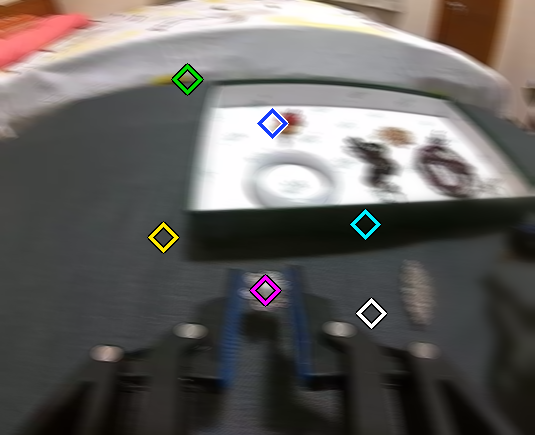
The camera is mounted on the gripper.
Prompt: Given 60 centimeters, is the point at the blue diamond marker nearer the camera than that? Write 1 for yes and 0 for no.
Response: 1

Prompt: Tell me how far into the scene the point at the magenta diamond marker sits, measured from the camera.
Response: 11.9 centimeters.

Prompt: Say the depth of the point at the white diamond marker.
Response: 14.6 centimeters.

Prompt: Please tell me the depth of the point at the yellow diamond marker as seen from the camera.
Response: 18.1 centimeters.

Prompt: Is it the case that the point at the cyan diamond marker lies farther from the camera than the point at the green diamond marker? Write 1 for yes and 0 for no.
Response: 0

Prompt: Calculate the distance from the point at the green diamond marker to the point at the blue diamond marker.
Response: 27.1 centimeters.

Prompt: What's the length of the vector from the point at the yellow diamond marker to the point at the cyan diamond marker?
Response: 13.4 centimeters.

